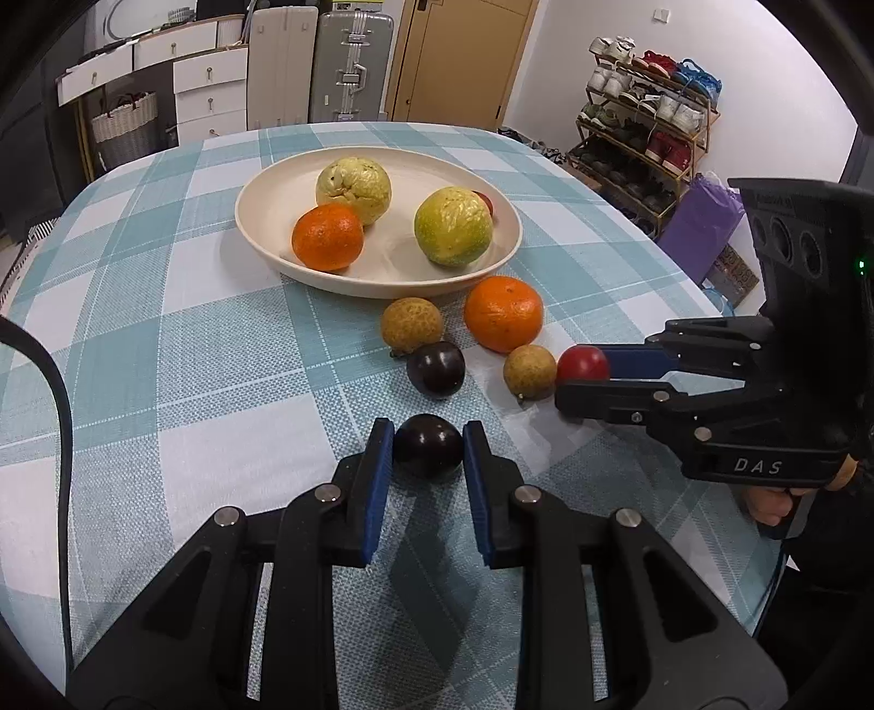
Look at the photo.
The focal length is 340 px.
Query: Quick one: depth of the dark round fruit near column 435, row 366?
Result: ~13.9 cm
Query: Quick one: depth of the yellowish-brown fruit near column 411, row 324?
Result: ~14.7 cm
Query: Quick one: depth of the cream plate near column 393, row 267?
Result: ~20.1 cm
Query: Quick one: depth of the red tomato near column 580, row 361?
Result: ~15.3 cm
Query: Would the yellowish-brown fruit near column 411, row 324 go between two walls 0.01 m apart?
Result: no
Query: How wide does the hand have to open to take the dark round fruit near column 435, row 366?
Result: ~2.5 cm
